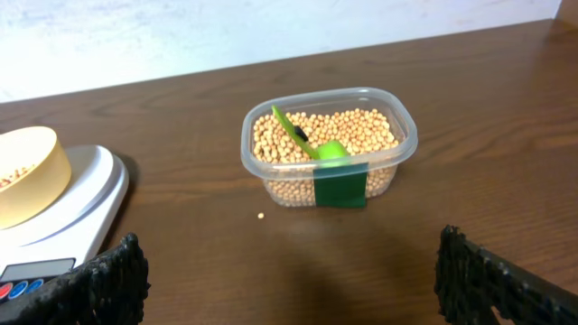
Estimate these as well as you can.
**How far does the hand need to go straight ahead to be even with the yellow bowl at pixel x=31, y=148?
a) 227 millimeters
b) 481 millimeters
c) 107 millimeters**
a)

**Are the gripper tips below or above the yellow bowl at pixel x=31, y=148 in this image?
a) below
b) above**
a)

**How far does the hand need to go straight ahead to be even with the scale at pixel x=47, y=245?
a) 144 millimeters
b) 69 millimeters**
a)

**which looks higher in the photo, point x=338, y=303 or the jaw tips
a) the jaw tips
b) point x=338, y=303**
a)

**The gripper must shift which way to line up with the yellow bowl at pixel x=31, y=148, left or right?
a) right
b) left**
b)

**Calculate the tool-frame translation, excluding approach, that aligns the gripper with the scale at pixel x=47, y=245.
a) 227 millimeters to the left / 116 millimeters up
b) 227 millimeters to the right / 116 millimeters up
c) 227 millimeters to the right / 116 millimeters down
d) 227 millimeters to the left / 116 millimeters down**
d)

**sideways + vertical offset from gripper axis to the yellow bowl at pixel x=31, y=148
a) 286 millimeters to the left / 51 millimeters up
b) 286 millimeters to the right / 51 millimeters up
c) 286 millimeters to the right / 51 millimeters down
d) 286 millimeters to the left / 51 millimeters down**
d)

